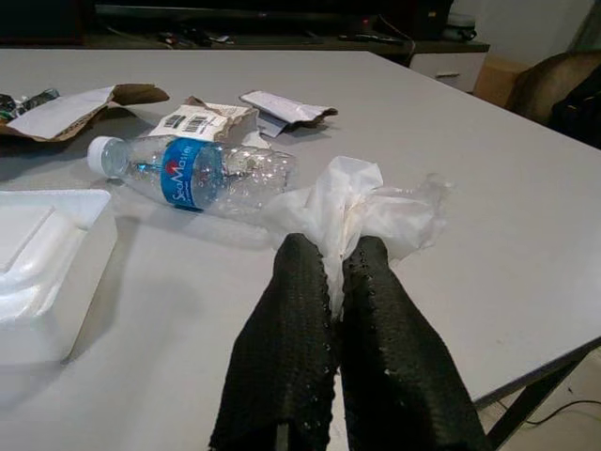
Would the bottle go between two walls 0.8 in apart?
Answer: no
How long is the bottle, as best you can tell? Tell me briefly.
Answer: Around 6.1 in long.
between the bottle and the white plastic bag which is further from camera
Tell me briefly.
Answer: Looks like the bottle.
